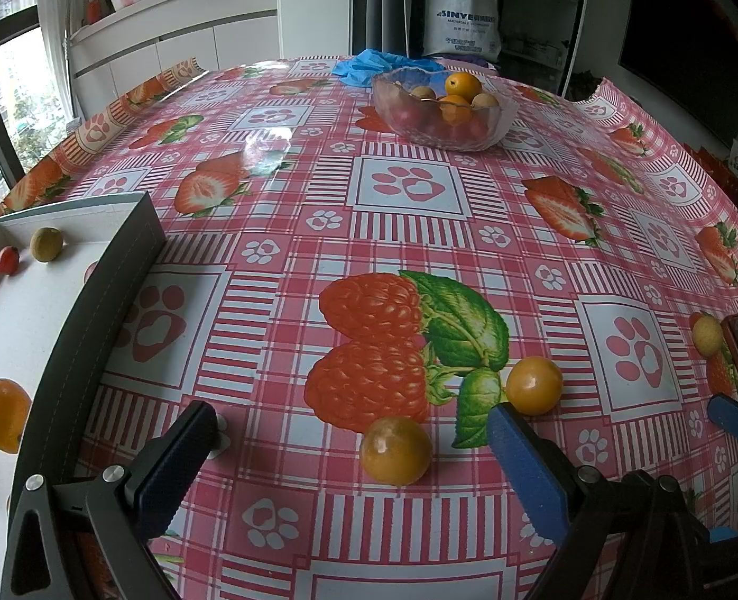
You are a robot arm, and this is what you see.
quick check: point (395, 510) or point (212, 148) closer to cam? point (395, 510)
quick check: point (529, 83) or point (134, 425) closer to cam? point (134, 425)
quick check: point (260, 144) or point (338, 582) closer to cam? point (338, 582)
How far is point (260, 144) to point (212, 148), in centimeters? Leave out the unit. 4.5
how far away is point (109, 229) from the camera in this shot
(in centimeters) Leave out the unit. 15.3
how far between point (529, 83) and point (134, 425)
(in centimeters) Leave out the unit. 191.8
